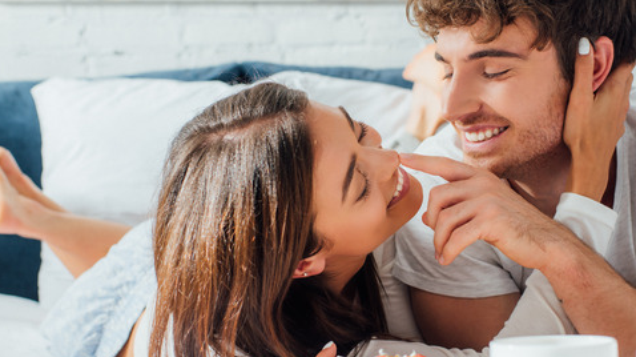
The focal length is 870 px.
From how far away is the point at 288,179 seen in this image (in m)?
1.15

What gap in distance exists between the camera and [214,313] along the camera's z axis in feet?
3.75

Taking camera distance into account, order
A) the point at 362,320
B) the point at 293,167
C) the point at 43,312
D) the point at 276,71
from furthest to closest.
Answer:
the point at 276,71
the point at 43,312
the point at 362,320
the point at 293,167

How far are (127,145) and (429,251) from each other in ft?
3.19

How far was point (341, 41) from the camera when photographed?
9.15 feet

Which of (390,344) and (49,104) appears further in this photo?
(49,104)

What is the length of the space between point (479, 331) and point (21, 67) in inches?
72.1

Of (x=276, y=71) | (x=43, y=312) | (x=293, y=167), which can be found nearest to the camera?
(x=293, y=167)

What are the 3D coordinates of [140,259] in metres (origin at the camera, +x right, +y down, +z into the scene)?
(-0.34, 0.16, 1.70)

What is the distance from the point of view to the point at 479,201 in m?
1.28

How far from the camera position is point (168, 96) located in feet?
7.34

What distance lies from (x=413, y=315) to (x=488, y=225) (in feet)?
1.11

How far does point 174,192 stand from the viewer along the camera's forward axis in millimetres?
1230

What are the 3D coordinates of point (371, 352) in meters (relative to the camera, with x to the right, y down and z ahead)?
(0.08, 0.25, 1.22)

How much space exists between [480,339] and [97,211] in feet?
3.60

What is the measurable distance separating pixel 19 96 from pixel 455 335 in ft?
4.95

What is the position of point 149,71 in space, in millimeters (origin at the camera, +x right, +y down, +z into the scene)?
(-511, -327, 2702)

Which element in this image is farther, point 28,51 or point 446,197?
point 28,51

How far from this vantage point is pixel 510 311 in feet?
4.75

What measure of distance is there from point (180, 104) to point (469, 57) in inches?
37.2

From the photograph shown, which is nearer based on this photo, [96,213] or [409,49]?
[96,213]

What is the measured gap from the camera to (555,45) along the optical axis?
1.50m

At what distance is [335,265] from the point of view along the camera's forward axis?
4.45ft
